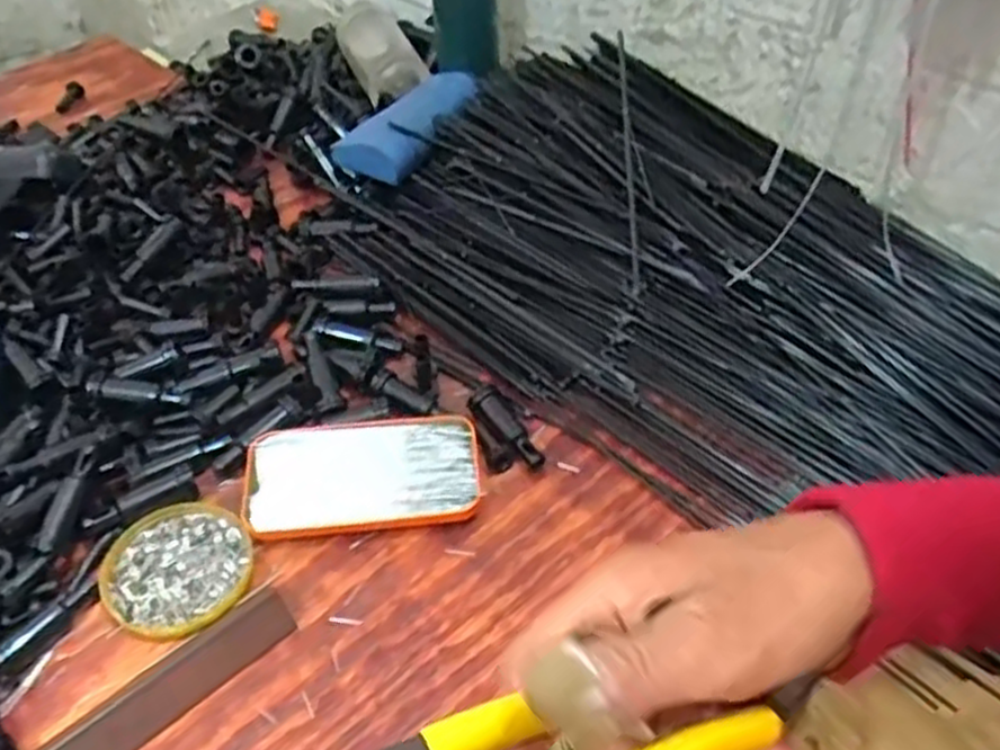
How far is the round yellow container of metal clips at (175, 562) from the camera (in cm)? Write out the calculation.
Edges: (99, 570), (253, 570)
Real size ~ 9.2 cm
Size in pixels = 253 - 99 = 154 px
Focal length ~ 850 px
Distance from the camera = focal length * real size / size in pixels = 850 * 9.2 / 154 = 50.8 cm
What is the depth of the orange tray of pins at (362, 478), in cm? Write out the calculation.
Edges: (242, 489), (480, 464)
Real size ~ 15.1 cm
Size in pixels = sqrt((480 - 242)**2 + (489 - 464)**2) = 239 px
Distance from the camera = focal length * real size / size in pixels = 850 * 15.1 / 239 = 53.7 cm
